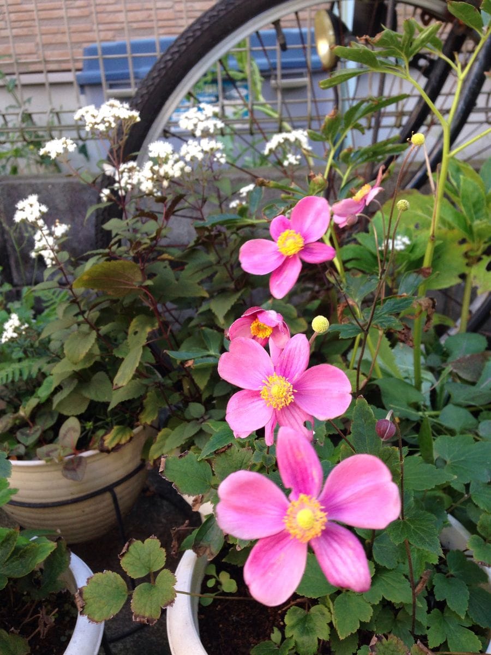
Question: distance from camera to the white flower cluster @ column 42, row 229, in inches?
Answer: 21.0

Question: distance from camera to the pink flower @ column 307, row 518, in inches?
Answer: 11.3

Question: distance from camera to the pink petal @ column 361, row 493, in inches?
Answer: 11.4

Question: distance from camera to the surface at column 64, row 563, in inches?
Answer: 16.5

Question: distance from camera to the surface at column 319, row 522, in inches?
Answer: 11.4

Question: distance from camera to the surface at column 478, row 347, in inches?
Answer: 20.8

